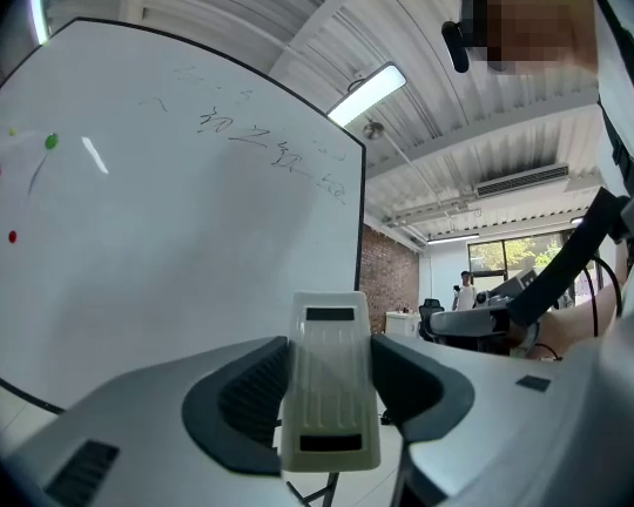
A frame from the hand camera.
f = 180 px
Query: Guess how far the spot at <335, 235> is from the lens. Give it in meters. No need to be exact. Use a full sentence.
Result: Measured from the camera, the spot at <335, 235> is 0.49 m away.
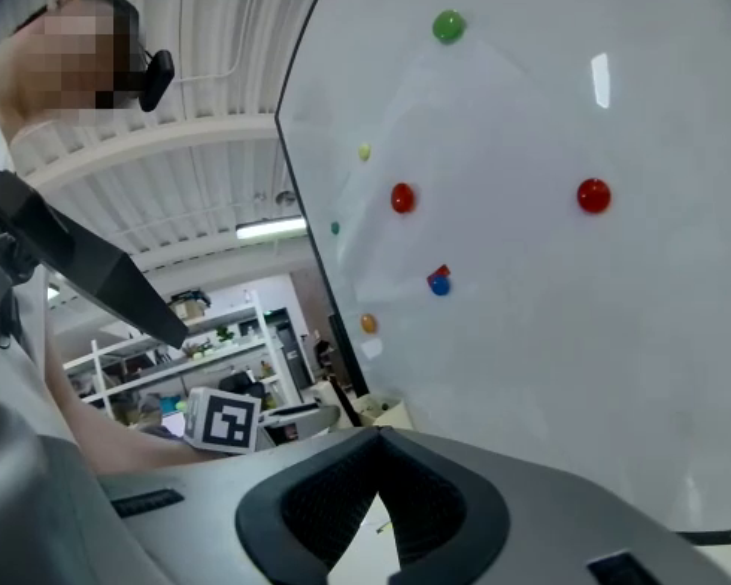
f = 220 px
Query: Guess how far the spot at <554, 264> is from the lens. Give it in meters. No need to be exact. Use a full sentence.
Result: Measured from the camera, the spot at <554, 264> is 0.12 m away.
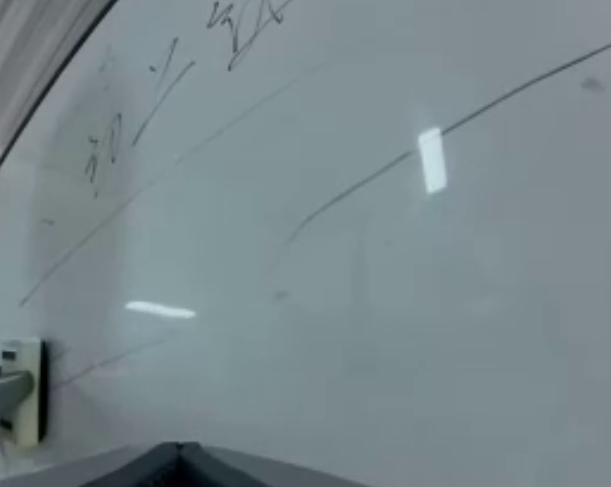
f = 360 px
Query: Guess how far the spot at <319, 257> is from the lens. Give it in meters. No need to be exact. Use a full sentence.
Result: Measured from the camera, the spot at <319, 257> is 0.19 m away.
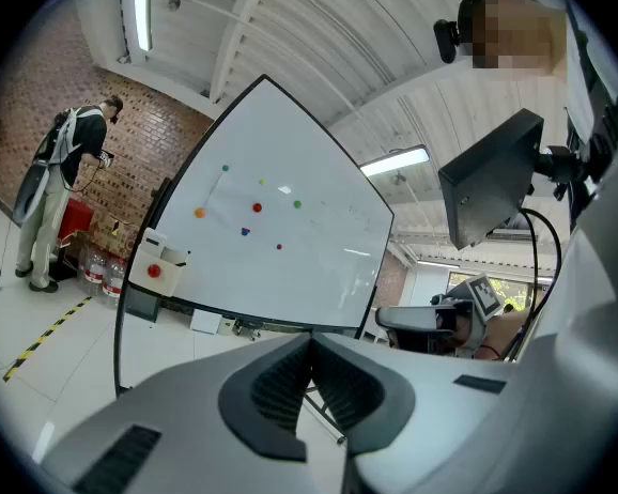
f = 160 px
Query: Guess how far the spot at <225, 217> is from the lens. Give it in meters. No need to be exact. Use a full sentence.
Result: Measured from the camera, the spot at <225, 217> is 0.50 m away.
